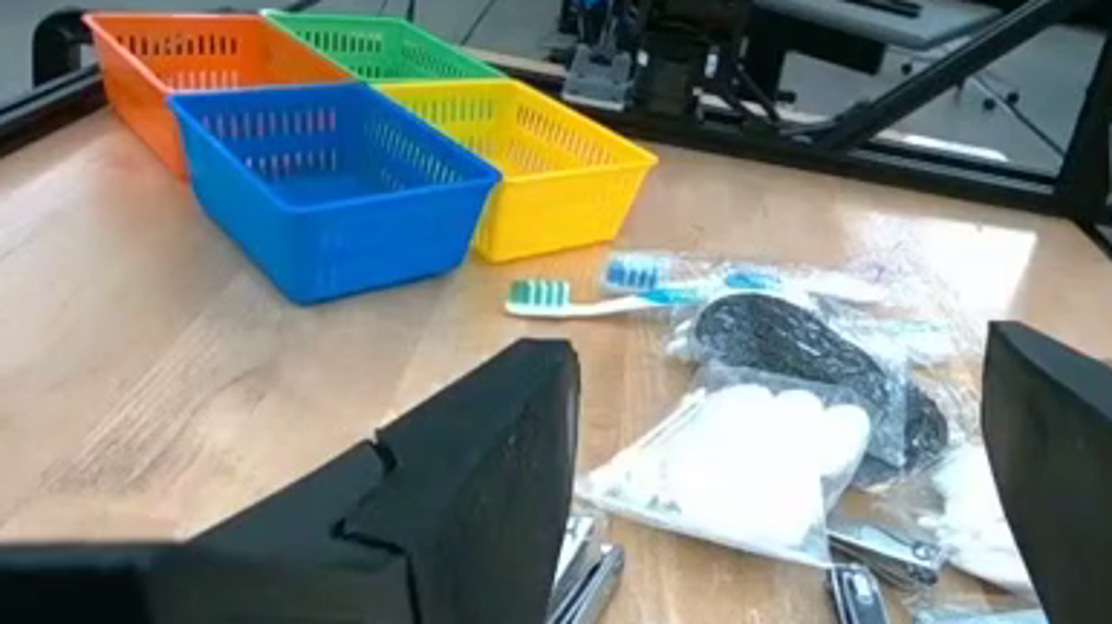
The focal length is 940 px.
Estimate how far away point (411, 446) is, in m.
0.074
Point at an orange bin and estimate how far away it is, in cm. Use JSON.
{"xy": [229, 47], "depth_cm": 64.1}
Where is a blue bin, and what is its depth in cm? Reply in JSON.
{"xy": [319, 221], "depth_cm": 40.9}
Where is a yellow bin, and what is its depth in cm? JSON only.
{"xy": [581, 200], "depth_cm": 52.6}
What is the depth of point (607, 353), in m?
0.452
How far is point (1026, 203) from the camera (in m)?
0.804
